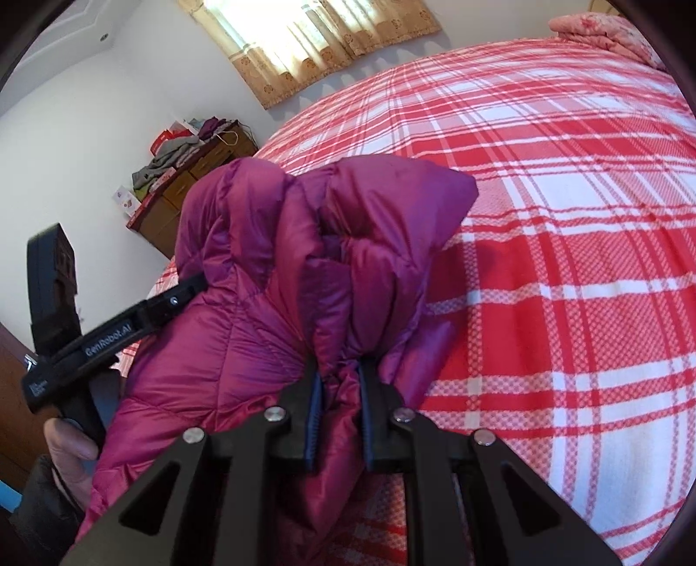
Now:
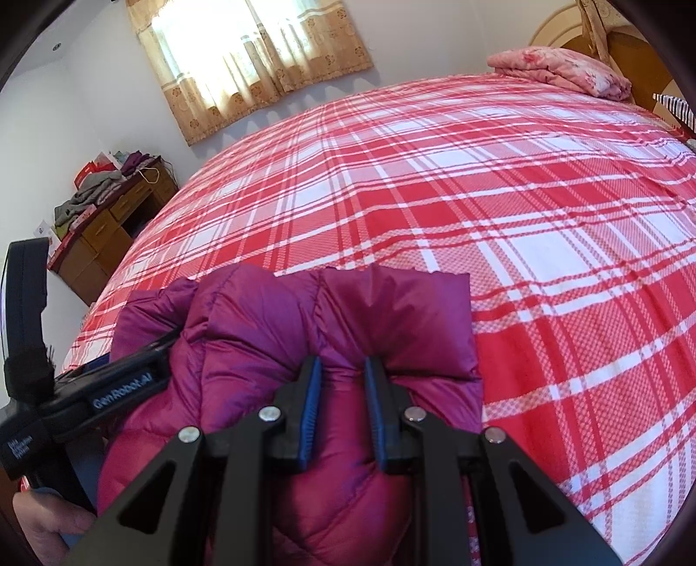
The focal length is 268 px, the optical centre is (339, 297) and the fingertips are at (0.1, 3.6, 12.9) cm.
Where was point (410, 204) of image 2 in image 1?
[454, 150]
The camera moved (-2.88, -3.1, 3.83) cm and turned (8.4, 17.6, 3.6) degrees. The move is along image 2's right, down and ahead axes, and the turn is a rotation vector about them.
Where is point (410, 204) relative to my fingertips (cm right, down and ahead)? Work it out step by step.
Match in image 1: (454, 150)
Lens distortion: too large to triangulate
Estimated depth ≈ 20.1 cm
Right of the camera ≈ 5.8 cm
Down from the camera ≈ -7.5 cm
From the fingertips = (right, down, depth) - fingertips = (5.8, -7.5, 20.1) - (0.1, 3.6, 12.9) = (5.7, -11.1, 7.2) cm
Would closing now pinch that exact spot? no
